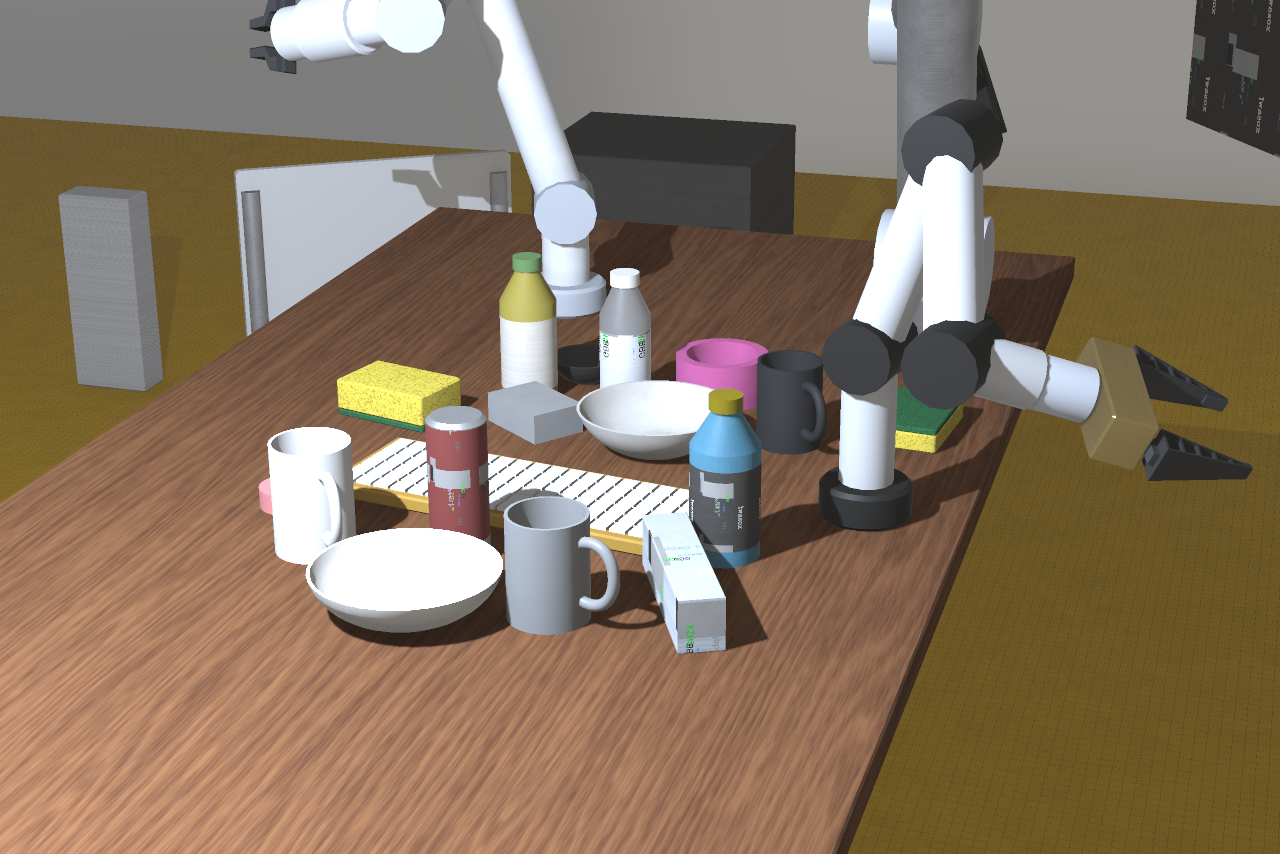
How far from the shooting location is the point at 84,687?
1.666 metres

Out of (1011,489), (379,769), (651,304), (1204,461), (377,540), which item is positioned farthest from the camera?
(1011,489)

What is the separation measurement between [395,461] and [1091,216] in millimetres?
4364

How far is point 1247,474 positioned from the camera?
5.724 ft

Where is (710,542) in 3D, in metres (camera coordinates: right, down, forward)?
(0.061, 0.101, 1.861)

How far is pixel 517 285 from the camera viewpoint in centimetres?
221.2

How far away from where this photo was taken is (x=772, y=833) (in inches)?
57.64

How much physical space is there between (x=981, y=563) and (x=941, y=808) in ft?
2.849

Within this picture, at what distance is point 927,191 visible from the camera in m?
1.786

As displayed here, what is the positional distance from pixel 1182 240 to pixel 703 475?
4307 mm

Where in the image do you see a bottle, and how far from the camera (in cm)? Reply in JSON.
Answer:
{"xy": [624, 331], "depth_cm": 218.4}

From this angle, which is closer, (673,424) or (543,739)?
(543,739)

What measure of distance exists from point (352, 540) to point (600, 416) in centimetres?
40.1

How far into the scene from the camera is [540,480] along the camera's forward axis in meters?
2.011

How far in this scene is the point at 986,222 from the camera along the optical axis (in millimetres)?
2314

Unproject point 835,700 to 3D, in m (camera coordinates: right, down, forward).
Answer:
(0.150, 0.210, 1.641)

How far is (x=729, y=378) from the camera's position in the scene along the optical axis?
2.214m

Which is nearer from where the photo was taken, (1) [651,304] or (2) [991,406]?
(2) [991,406]
